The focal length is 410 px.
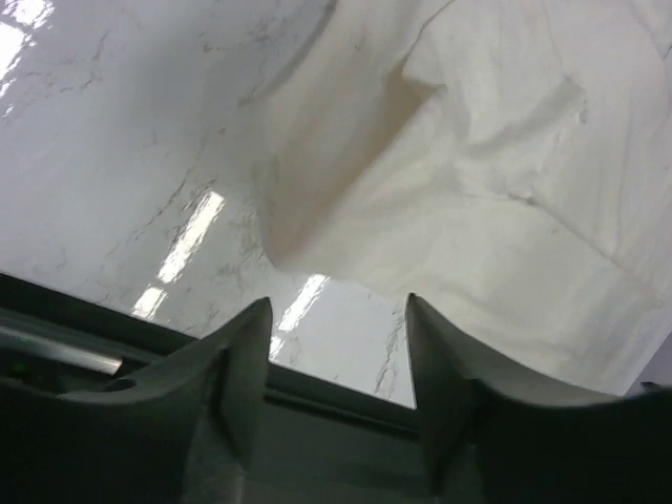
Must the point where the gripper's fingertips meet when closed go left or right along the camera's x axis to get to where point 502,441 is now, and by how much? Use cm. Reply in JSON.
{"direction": "right", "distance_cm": 2.6}

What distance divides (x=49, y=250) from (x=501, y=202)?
33.2 centimetres

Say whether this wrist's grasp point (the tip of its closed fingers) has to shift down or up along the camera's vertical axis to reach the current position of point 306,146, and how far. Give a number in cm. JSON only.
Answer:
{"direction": "up", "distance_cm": 8.5}

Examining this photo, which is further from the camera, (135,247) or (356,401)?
(356,401)

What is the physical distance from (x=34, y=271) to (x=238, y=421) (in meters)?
0.17

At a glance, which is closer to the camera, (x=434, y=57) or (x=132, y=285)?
(x=132, y=285)

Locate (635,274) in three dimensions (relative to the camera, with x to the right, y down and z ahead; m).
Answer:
(0.401, 0.028, 0.554)

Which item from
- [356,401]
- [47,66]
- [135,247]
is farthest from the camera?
[356,401]

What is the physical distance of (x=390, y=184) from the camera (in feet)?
0.97

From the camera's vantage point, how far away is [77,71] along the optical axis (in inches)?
7.33

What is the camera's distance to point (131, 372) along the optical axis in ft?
0.83

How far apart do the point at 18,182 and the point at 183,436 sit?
189 millimetres

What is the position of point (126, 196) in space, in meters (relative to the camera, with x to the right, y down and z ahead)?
(-0.114, -0.030, 0.217)

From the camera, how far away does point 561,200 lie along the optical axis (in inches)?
15.89

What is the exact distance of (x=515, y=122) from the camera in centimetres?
32.8

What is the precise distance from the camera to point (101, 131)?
20.0 cm

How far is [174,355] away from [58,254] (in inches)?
6.49

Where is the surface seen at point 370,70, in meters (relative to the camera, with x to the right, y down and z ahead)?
(0.018, -0.114, 0.255)

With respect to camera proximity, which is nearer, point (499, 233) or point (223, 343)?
point (223, 343)

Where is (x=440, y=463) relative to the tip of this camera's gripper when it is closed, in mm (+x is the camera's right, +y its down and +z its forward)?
(26, 33, -50)

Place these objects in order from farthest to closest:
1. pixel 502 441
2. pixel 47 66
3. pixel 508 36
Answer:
pixel 508 36 > pixel 47 66 > pixel 502 441

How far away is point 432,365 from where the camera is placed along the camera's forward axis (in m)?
0.11

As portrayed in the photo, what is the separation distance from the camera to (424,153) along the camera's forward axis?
301 mm

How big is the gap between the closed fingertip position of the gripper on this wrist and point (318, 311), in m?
0.17

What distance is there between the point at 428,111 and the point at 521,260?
0.661 ft

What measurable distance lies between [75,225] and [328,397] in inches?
9.32

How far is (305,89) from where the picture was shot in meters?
0.24
